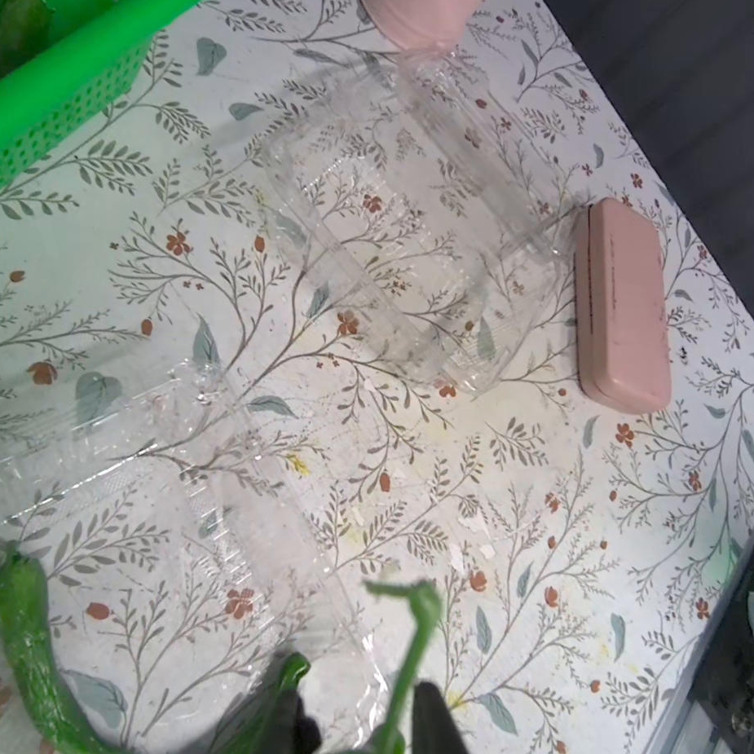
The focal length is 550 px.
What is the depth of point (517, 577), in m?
0.339
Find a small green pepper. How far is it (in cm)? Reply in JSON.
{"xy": [19, 584], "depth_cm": 21.1}
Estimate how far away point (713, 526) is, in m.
0.434
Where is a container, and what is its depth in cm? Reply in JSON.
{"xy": [438, 257], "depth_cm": 38.5}
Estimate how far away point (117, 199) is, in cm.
29.4
